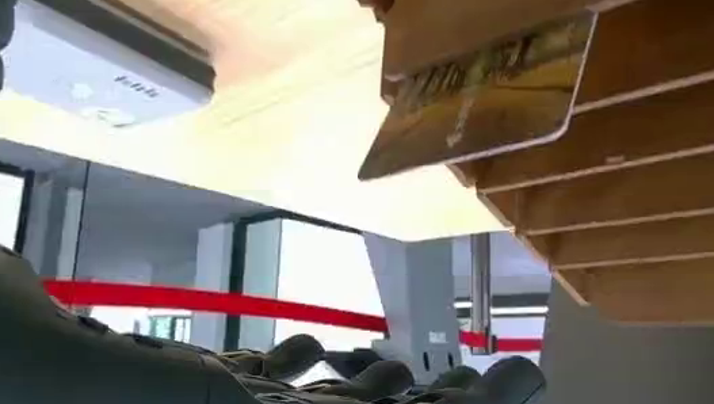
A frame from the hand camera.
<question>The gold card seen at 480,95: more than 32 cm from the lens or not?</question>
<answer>No.</answer>
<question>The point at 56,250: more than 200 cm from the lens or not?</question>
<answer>Yes.</answer>
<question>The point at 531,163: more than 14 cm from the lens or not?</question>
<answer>Yes.</answer>
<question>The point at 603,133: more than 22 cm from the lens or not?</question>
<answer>No.</answer>
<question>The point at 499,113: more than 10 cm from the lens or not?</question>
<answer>Yes.</answer>
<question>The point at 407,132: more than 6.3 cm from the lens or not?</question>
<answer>Yes.</answer>
